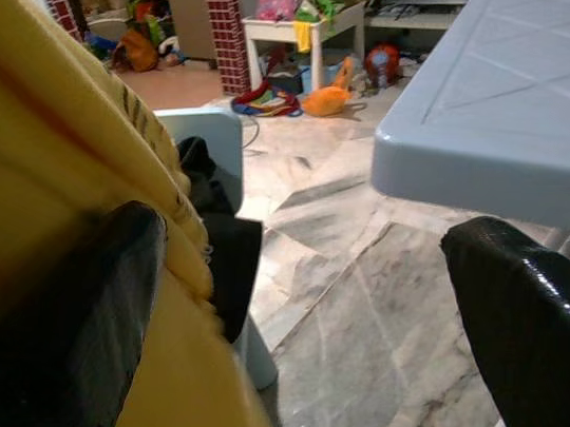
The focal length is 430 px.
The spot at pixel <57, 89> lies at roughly 8.1 centimeters from the camera.
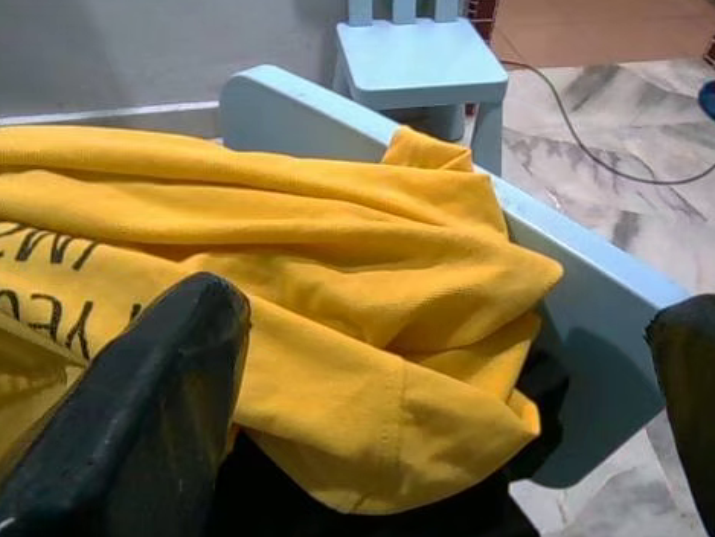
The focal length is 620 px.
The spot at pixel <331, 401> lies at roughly 23.0 centimeters from the camera.
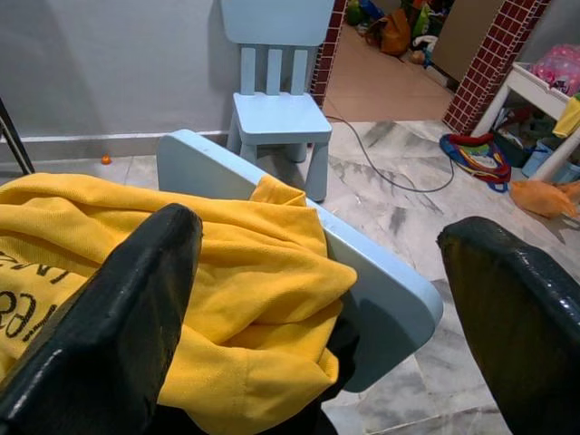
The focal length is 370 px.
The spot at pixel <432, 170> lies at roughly 154.7 centimeters from the camera.
